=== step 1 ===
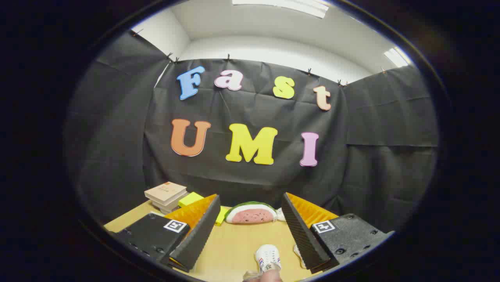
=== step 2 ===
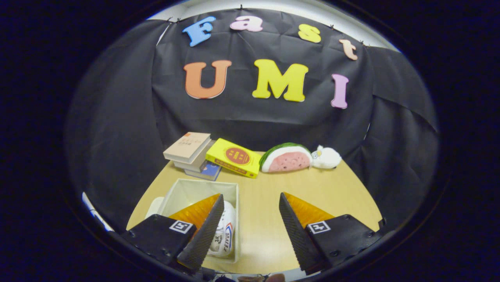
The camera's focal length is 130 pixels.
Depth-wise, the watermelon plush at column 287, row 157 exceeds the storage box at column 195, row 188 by two hundred fifty-eight millimetres.
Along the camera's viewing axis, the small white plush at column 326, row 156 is six hundred twenty-six millimetres out.
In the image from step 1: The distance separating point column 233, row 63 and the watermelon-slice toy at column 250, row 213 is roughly one thousand three hundred thirty-six millimetres.
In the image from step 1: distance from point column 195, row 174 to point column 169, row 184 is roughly two hundred thirty-three millimetres
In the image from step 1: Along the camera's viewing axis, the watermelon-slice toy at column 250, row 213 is five hundred seventy-one millimetres out.
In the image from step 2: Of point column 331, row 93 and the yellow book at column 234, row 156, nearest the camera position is the yellow book at column 234, row 156.
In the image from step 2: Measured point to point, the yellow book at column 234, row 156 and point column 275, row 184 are two hundred forty-six millimetres apart.
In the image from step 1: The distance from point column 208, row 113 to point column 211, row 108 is fifty-three millimetres.
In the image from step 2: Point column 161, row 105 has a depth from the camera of seven hundred twenty-four millimetres.
